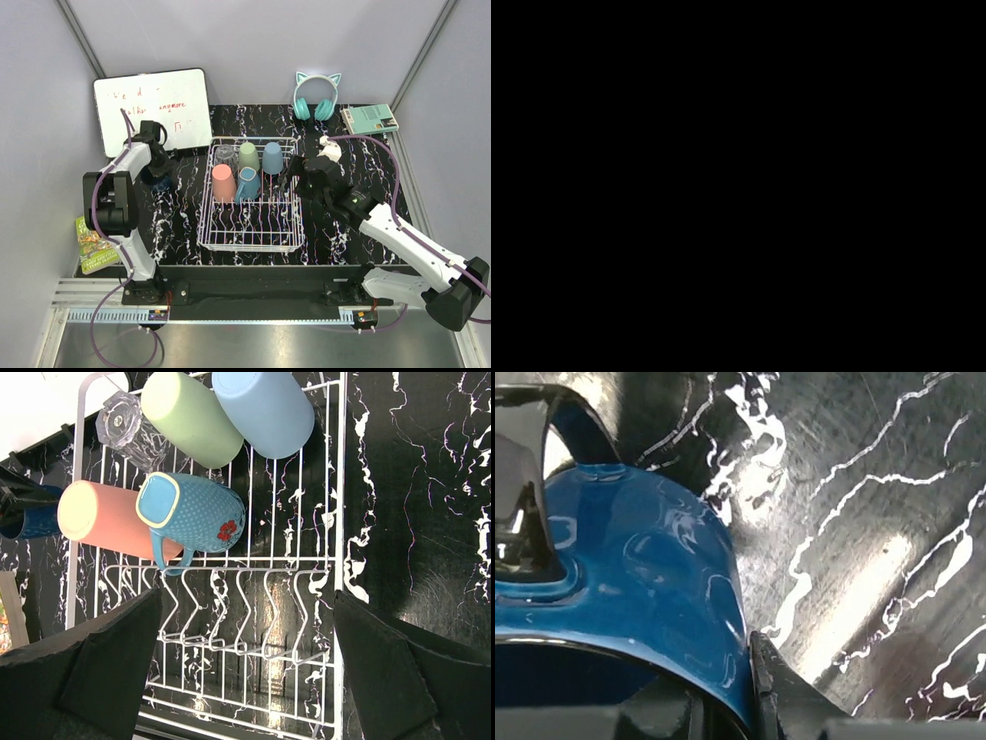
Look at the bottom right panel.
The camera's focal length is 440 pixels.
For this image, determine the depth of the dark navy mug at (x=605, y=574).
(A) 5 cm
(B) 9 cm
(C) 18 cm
B
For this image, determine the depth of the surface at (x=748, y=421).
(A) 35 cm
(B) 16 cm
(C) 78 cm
B
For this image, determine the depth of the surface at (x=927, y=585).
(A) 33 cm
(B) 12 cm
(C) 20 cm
C
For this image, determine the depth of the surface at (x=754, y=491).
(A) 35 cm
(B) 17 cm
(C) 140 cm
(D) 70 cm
B
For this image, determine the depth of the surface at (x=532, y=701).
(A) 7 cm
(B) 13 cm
B
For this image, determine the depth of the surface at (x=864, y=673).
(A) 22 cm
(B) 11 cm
A
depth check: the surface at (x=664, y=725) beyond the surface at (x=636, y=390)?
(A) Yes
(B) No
B
